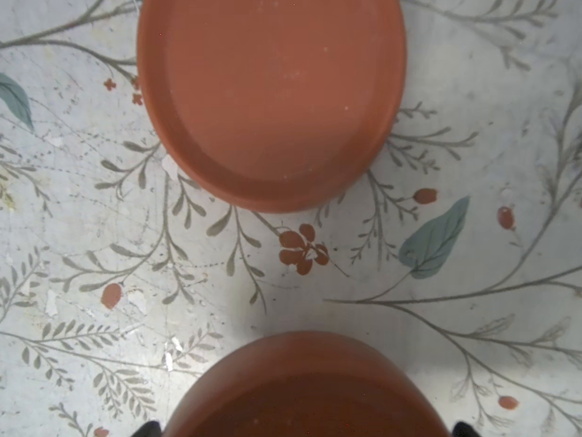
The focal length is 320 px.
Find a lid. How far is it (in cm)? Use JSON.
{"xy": [272, 67], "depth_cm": 9.9}
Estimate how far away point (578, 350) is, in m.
0.126
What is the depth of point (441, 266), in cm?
12.1
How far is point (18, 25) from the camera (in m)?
0.112
